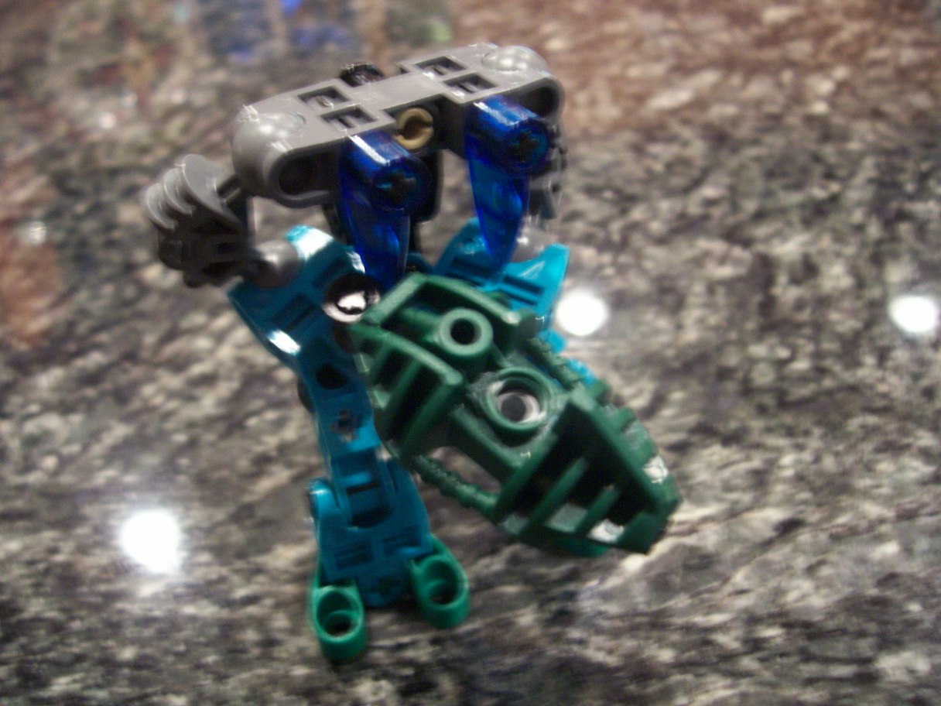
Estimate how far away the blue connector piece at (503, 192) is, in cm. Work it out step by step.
Opposite edges: (543, 119), (495, 265)
True size ≈ 2.0 cm
Size in pixels = √((543 - 495)² + (265 - 119)²) = 154 px
Focal length ≈ 920 px
Depth = focal length · true size / size in pixels = 920 · 2.0 / 154 = 11.9 cm
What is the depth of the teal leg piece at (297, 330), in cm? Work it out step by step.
Opposite edges: (287, 236), (404, 591)
True size ≈ 5.2 cm
Size in pixels = √((404 - 287)² + (591 - 236)²) = 374 px
Depth = focal length · true size / size in pixels = 920 · 5.2 / 374 = 12.8 cm
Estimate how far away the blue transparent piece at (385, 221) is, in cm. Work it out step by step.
Opposite edges: (402, 146), (366, 274)
True size ≈ 1.7 cm
Size in pixels = √((402 - 366)² + (274 - 146)²) = 133 px
Depth = focal length · true size / size in pixels = 920 · 1.7 / 133 = 11.8 cm
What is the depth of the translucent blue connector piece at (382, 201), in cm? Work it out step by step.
Opposite edges: (401, 145), (365, 272)
True size ≈ 1.7 cm
Size in pixels = √((401 - 365)² + (272 - 145)²) = 132 px
Depth = focal length · true size / size in pixels = 920 · 1.7 / 132 = 11.8 cm
